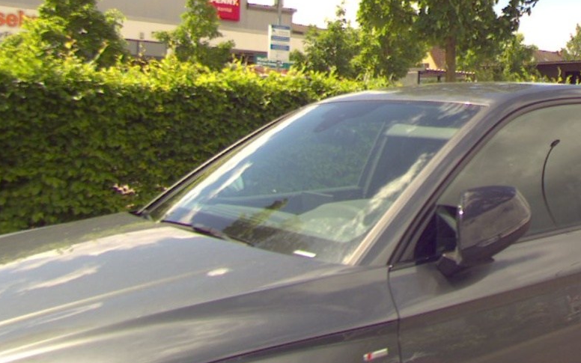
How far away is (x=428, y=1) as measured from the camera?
881cm

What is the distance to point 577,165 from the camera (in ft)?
8.94

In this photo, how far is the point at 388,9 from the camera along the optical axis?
28.1ft

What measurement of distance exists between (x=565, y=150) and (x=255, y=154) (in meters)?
1.25

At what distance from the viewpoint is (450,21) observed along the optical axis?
781 centimetres

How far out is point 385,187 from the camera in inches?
149

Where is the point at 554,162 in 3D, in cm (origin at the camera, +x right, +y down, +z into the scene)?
(107, -7, 288)

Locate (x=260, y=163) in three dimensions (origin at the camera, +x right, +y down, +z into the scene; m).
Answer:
(-0.11, -0.08, 3.24)

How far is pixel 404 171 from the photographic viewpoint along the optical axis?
3.86 metres

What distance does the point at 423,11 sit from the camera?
314 inches

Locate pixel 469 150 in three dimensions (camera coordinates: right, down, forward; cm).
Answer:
(56, -9, 226)

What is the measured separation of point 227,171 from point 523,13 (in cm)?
621

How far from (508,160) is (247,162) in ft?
5.33

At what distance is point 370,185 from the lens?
3911mm

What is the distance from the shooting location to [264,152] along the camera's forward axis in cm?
315
